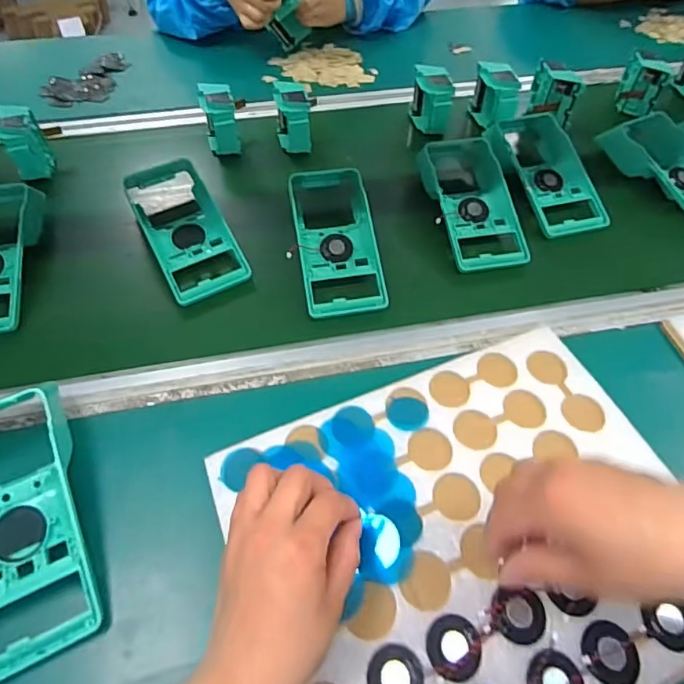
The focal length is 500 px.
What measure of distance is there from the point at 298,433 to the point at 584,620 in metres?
0.230

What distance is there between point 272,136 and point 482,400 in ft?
1.556

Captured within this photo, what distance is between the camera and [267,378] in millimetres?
461

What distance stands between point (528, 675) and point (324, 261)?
0.368 meters

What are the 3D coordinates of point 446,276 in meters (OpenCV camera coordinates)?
(0.113, -0.072, 0.541)

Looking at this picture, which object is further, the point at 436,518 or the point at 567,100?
the point at 567,100

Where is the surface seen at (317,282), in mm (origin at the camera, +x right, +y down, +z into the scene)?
(-25, -62, 508)

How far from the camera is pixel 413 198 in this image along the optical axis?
60.6 cm

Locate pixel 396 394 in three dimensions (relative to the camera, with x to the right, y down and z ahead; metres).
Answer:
(0.046, 0.043, 0.439)

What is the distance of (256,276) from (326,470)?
22.8 centimetres

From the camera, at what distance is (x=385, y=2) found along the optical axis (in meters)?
0.831

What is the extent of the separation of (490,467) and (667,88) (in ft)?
2.509

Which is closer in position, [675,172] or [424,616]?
[424,616]

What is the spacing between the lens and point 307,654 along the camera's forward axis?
0.910ft

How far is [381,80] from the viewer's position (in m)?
0.781

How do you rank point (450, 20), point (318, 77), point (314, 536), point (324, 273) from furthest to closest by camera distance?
point (450, 20)
point (318, 77)
point (324, 273)
point (314, 536)

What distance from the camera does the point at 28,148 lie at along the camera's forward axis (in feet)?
1.961

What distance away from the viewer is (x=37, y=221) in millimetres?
559

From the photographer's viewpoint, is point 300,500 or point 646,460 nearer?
point 300,500

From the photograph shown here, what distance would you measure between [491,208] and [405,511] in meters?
0.369

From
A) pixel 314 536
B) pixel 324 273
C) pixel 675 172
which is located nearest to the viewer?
pixel 314 536

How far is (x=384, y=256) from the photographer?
0.561 m

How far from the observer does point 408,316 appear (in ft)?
1.739
